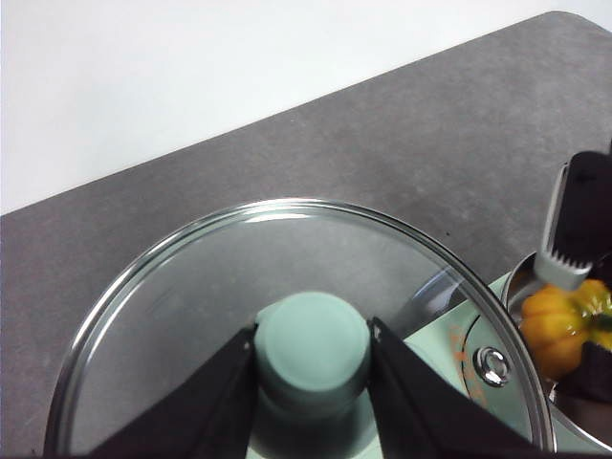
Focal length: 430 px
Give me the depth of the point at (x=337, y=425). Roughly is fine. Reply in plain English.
The point at (x=337, y=425) is at a depth of 0.11 m.
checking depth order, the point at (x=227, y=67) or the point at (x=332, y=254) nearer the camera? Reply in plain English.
Between the point at (x=227, y=67) and the point at (x=332, y=254), the lens is nearest to the point at (x=332, y=254).
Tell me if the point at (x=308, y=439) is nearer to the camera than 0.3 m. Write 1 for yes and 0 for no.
1
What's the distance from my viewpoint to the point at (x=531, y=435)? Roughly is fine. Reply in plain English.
In camera coordinates, the point at (x=531, y=435) has a depth of 0.14 m.
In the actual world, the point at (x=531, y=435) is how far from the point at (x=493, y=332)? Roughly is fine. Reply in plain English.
The Euclidean distance from the point at (x=531, y=435) to the point at (x=493, y=332) measures 0.04 m.
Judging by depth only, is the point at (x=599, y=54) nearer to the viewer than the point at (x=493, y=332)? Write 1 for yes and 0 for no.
0
